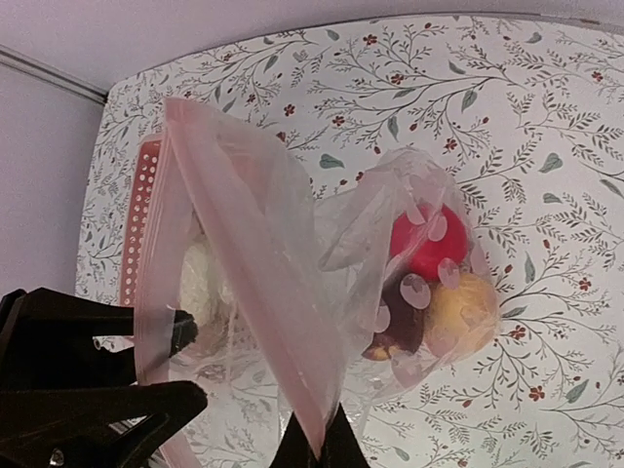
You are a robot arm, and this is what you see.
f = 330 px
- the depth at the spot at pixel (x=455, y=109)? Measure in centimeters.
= 33.7
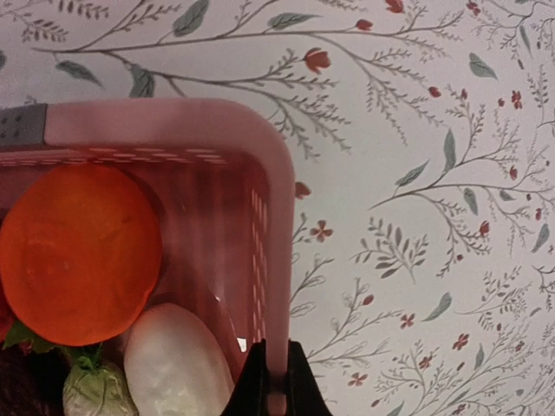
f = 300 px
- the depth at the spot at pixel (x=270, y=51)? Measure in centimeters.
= 14.8
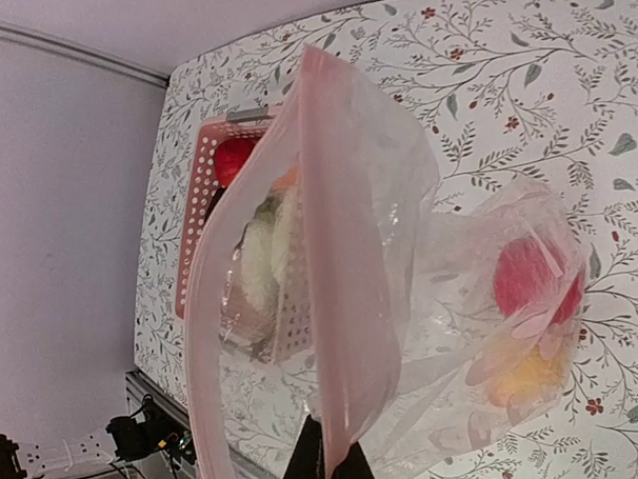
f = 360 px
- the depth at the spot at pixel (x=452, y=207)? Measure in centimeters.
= 34.7
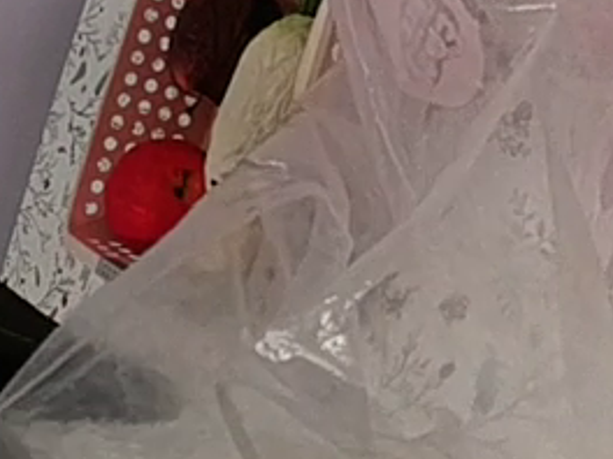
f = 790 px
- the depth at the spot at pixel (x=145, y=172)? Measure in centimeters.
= 46.7
